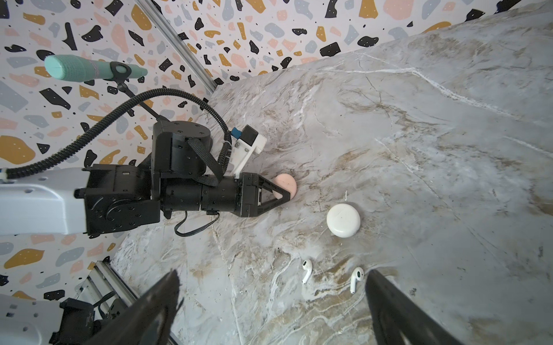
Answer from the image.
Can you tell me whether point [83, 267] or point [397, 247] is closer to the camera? point [397, 247]
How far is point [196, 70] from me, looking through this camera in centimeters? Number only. 80.6
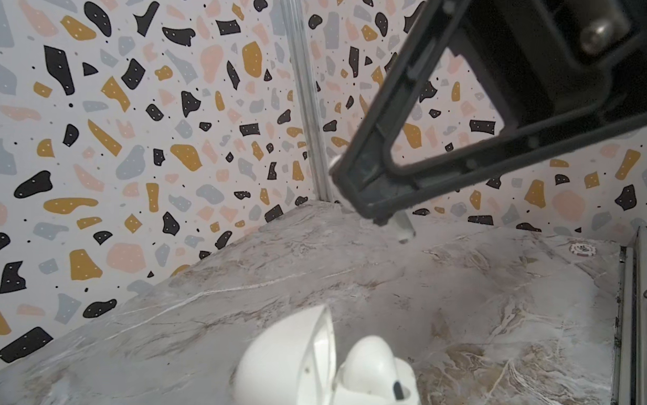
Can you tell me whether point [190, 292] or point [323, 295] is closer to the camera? point [323, 295]
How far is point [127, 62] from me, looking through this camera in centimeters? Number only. 66.8
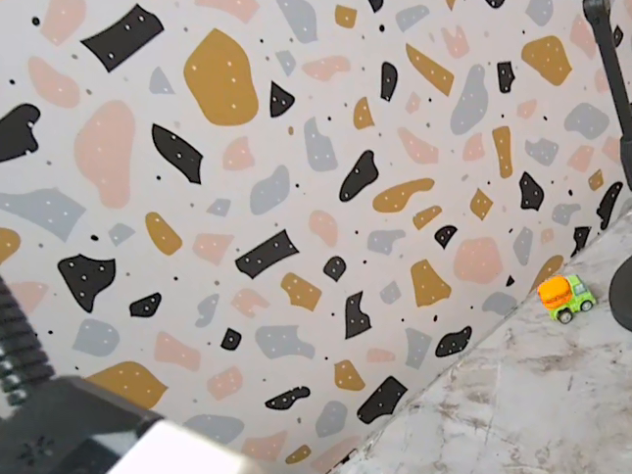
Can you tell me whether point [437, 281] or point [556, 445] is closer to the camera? point [556, 445]
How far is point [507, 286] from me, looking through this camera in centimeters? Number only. 73.1
